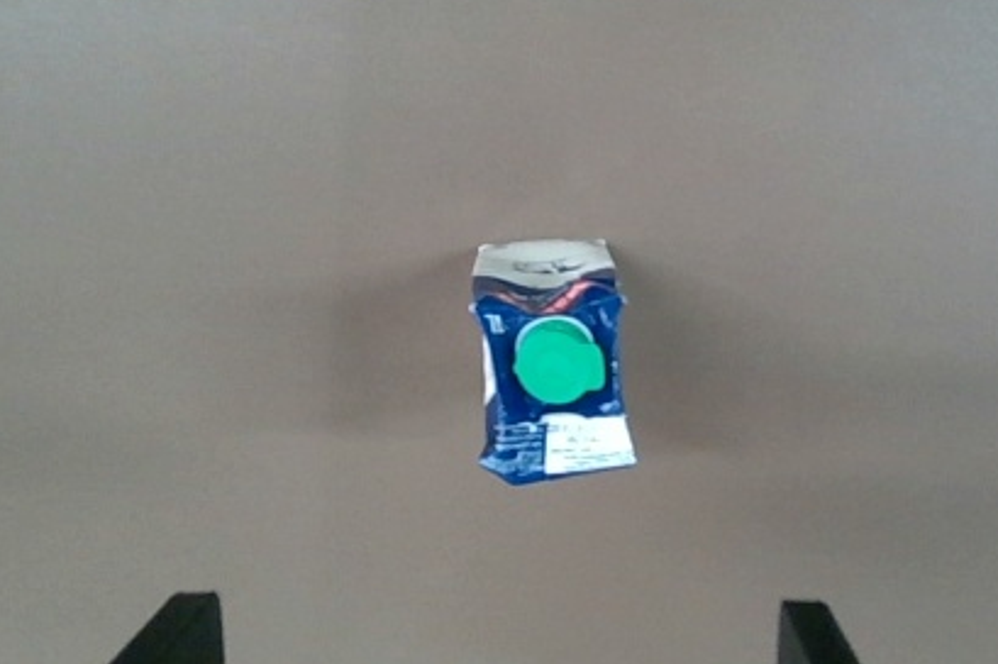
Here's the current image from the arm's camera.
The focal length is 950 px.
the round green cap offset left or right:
0.7 cm right.
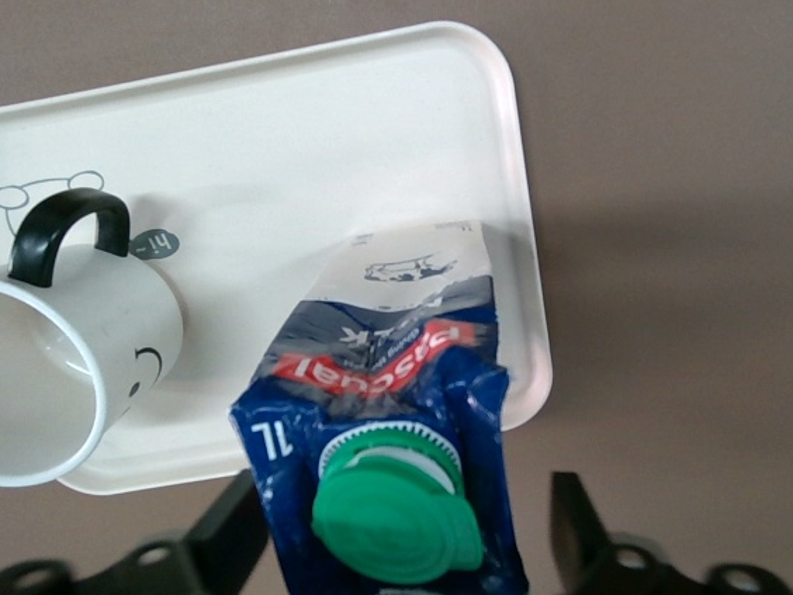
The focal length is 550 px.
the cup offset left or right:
14.1 cm left.
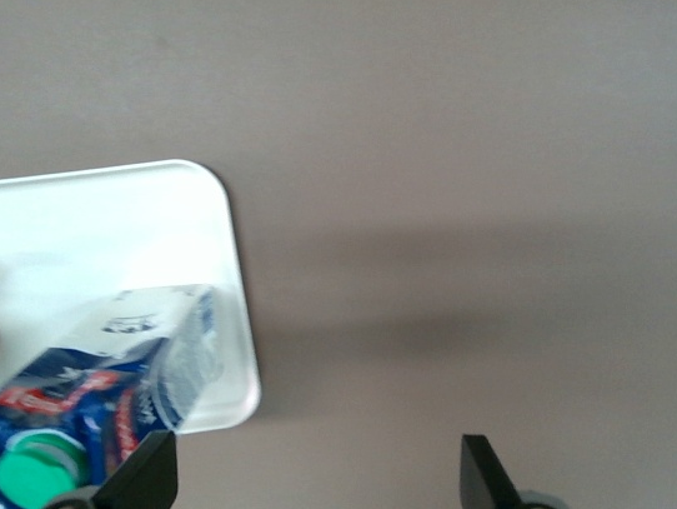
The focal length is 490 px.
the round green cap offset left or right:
11.4 cm left.
